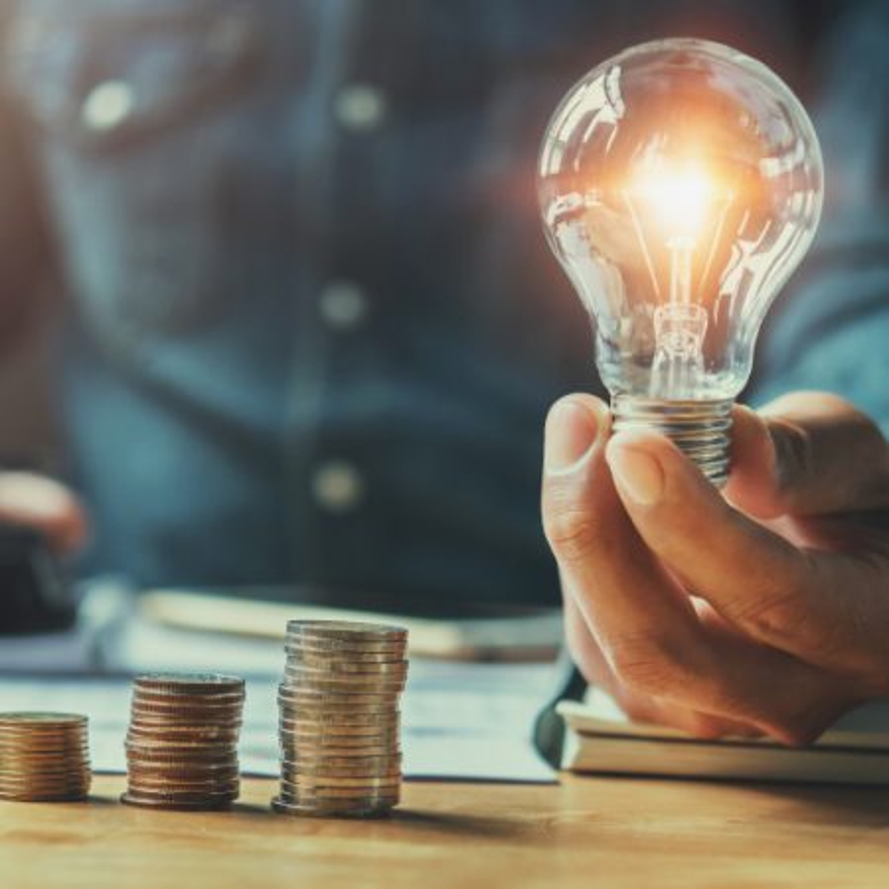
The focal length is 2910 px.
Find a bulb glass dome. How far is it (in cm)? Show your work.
Location: (678, 210)
Edge pixels: (674, 400), (686, 40)
Size in pixels = √((686 - 674)² + (400 - 40)²) = 360 px
Actual size ≈ 7.8 cm
Distance from the camera = focal length × actual size / size in pixels = 2910 × 7.8 / 360 = 63.0 cm
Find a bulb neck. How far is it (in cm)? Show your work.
Location: (682, 429)
Edge pixels: (611, 400), (727, 447)
Size in pixels = √((727 - 611)² + (447 - 400)²) = 125 px
Actual size ≈ 2.7 cm
Distance from the camera = focal length × actual size / size in pixels = 2910 × 2.7 / 125 = 62.9 cm
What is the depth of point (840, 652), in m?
0.659
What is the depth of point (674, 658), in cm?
64.9
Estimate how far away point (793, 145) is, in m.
0.631
